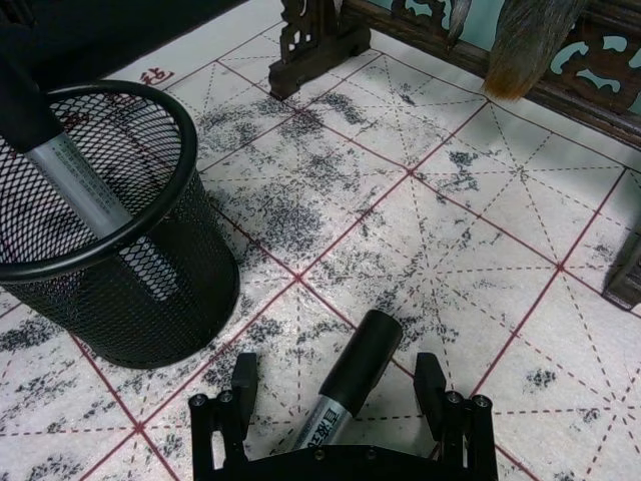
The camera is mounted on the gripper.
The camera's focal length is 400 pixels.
Prompt: I'm trying to figure out if the surface at (x=340, y=214) or the surface at (x=533, y=451) is closer to the camera. Which?
1) the surface at (x=533, y=451)
2) the surface at (x=340, y=214)
Response: 1

Prompt: From the camera, how far is the marker at (x=366, y=351)?
1) 93.5 cm
2) 30.1 cm
3) 17.1 cm
4) 53.1 cm
Response: 3

Prompt: Distance of the surface at (x=637, y=254) from the lens?
1) 19.1 cm
2) 13.3 cm
Response: 1

Prompt: What depth does the camera see the surface at (x=340, y=211) at?
1) 23.2 cm
2) 46.5 cm
Response: 1

Prompt: How far does the camera sit from the surface at (x=63, y=442)?
1) 16.9 cm
2) 48.6 cm
3) 82.2 cm
4) 28.7 cm
Response: 1

Prompt: closest to cam between the surface at (x=121, y=374) and the surface at (x=299, y=159)?
1) the surface at (x=121, y=374)
2) the surface at (x=299, y=159)
Response: 1

Prompt: I'm wondering how far the marker at (x=366, y=351) is from the surface at (x=637, y=254).
1) 14.3 cm
2) 6.5 cm
3) 3.0 cm
Response: 1

